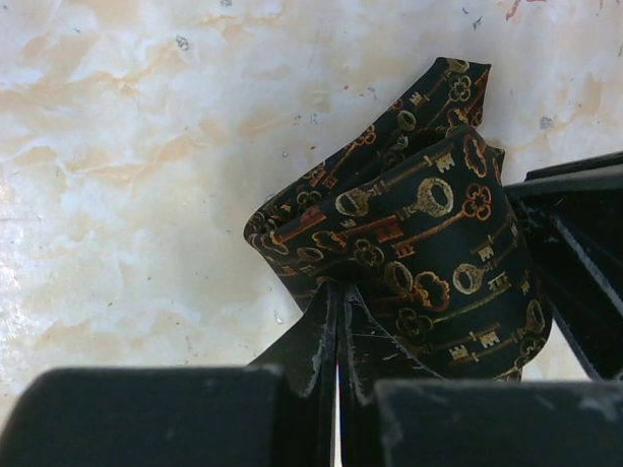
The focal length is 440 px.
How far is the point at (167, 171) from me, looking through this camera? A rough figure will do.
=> approximately 18 centimetres
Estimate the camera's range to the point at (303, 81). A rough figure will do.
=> approximately 18 centimetres
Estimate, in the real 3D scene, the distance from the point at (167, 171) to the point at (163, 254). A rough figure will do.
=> approximately 3 centimetres
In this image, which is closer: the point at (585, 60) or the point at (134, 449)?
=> the point at (134, 449)
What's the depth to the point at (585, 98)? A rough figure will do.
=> approximately 21 centimetres
